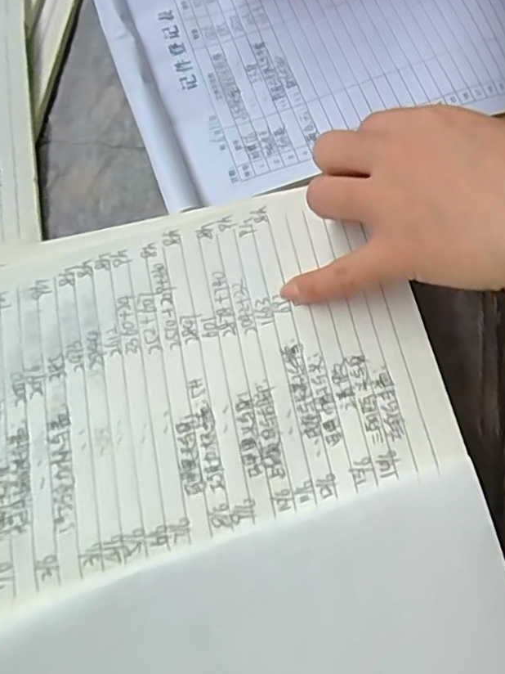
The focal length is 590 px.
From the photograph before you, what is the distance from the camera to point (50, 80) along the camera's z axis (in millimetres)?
340

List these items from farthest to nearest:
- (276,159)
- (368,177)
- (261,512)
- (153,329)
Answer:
(276,159)
(153,329)
(261,512)
(368,177)

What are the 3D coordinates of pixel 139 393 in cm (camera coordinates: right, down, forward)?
(-4.3, 1.9, 26.3)

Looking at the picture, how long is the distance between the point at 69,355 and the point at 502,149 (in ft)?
0.639

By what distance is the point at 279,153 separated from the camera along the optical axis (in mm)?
300

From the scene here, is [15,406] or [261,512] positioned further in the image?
[15,406]

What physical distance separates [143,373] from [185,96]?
0.501ft

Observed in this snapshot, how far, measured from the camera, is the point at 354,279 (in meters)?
0.231

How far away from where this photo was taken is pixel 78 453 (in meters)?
0.261

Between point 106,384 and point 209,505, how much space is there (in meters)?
0.066

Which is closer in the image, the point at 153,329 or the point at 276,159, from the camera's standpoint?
the point at 153,329

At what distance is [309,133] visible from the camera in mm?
300

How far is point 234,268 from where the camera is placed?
0.877 ft

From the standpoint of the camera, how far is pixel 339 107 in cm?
30.2

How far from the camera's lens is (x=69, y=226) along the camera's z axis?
319mm

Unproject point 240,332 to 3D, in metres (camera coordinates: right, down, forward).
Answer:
(-0.003, -0.005, 0.261)

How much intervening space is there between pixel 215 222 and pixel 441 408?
12.9 centimetres

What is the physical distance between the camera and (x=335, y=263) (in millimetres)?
236

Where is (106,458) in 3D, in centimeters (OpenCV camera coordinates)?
(-5.3, 4.3, 25.9)

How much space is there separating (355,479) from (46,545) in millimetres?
118

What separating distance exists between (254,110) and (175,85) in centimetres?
4.6

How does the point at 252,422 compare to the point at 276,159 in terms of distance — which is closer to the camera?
the point at 252,422

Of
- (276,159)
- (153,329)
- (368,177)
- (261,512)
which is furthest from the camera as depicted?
(276,159)
